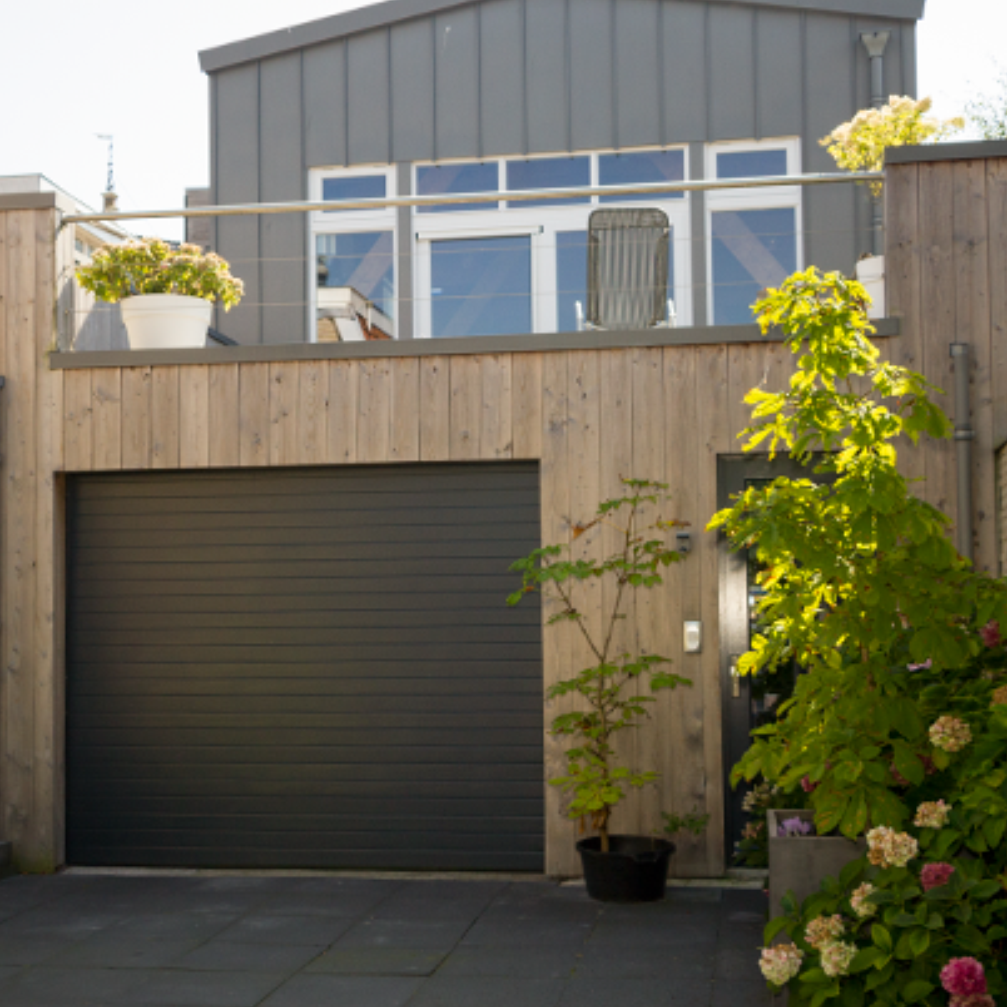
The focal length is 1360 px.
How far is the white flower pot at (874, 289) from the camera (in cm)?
829.7
